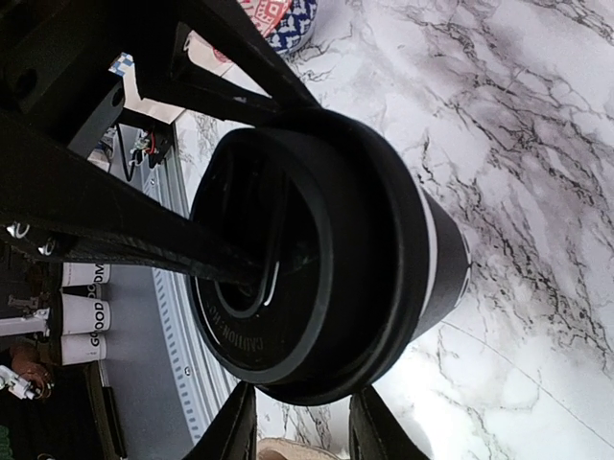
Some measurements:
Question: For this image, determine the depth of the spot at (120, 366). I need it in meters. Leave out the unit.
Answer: 0.521

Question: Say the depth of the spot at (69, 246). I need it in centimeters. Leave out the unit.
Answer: 8.5

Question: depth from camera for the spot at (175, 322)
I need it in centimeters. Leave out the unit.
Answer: 37.1

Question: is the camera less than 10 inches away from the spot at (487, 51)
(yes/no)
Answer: Yes

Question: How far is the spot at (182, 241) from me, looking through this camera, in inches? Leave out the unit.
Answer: 2.8

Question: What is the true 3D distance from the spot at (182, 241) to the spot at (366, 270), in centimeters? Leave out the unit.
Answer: 4.0

